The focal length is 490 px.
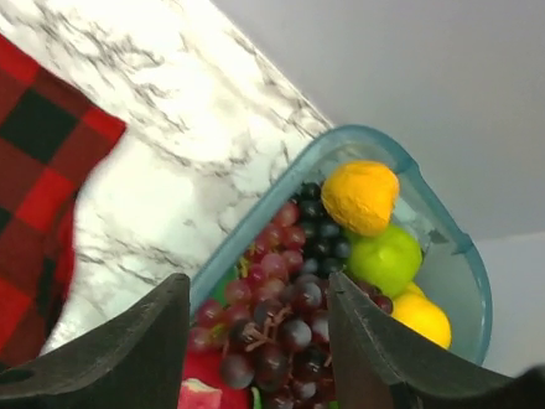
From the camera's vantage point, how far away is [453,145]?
42.7cm

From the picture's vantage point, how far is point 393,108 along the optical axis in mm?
428

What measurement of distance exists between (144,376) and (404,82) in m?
0.356

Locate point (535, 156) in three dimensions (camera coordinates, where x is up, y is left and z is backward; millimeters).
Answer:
(39, -214, -393)

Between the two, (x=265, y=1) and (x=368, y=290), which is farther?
(x=265, y=1)

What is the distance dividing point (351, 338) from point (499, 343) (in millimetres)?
388

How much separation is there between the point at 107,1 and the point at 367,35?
0.650ft

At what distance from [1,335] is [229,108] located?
0.238 meters

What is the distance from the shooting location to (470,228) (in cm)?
51.5

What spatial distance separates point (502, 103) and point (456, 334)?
0.670 feet

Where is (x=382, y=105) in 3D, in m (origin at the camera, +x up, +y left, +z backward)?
(0.087, -0.097, -0.431)

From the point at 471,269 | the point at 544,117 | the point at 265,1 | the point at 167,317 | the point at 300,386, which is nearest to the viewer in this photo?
the point at 167,317

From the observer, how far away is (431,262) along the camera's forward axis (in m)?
0.457

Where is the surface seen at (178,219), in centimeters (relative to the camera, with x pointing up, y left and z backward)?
(-1.2, 7.1, -37.3)

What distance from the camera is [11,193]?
31.1 cm

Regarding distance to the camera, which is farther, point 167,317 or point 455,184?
point 455,184

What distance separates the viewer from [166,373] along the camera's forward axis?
0.114 metres

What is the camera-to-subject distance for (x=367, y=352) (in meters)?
0.084

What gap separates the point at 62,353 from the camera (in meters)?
0.087

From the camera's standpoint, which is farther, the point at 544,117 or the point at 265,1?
the point at 265,1

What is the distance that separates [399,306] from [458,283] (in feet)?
0.270

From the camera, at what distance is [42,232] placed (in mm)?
317

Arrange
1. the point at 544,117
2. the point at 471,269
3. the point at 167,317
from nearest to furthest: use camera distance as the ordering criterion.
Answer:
the point at 167,317
the point at 544,117
the point at 471,269
